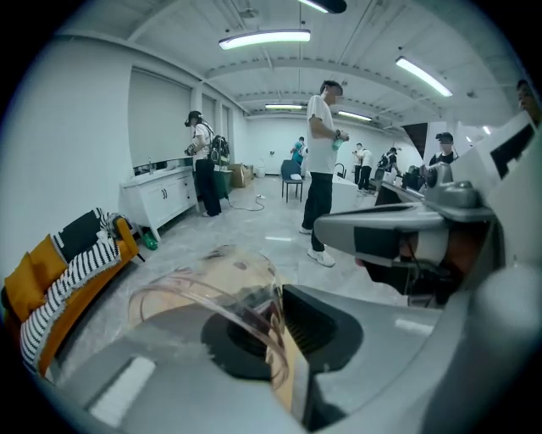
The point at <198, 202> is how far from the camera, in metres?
2.318 metres
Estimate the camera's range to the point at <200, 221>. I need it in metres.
1.651 metres
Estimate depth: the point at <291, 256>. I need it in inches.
45.4 inches
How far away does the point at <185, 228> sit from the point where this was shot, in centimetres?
148.8 centimetres
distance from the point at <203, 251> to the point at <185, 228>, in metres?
0.622 metres
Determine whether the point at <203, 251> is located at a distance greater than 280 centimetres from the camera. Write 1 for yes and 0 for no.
0
